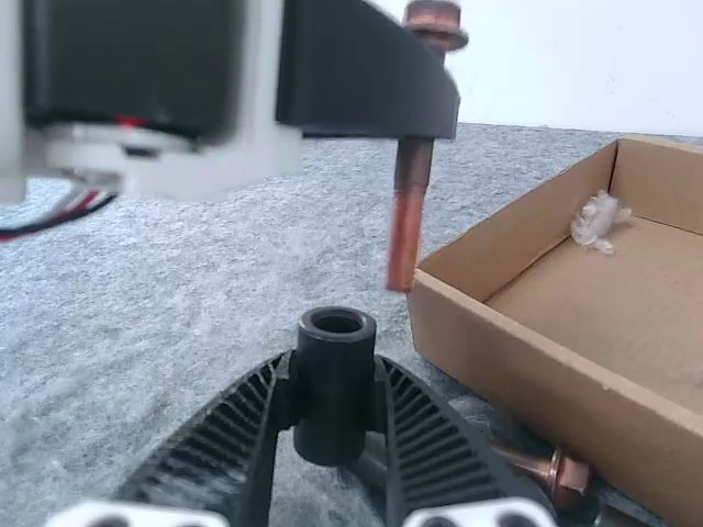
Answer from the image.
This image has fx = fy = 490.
nearer of the sleeve at [335, 395] and pixel [54, 168]: Pixel [54, 168]
greater camera distance (pixel [147, 225], pixel [428, 399]): Pixel [147, 225]
farther from lens, pixel [420, 429] or pixel [20, 219]: Pixel [20, 219]
camera depth of pixel [381, 158]: 42.9 centimetres
pixel [547, 272] depth from viewpoint: 23.2 centimetres
